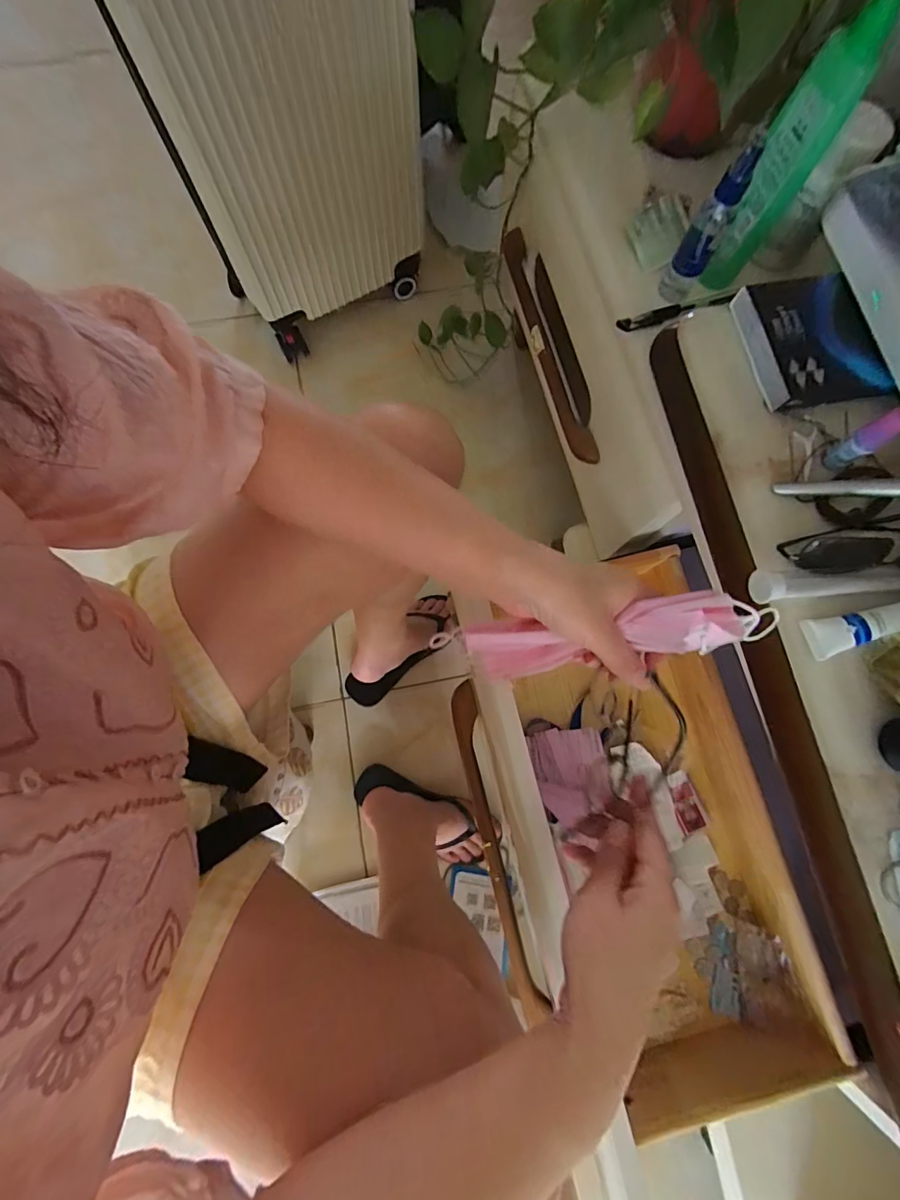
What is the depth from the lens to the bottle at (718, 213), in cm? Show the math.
Opposite edges: (761, 127), (670, 299)
True span across the line of sight ≈ 17.4 cm
Span in the image = √((761 - 670)² + (299 - 127)²) = 195 px
Focal length ≈ 460 px
Depth = focal length · true span / span in the image = 460 · 17.4 / 195 = 41.0 cm
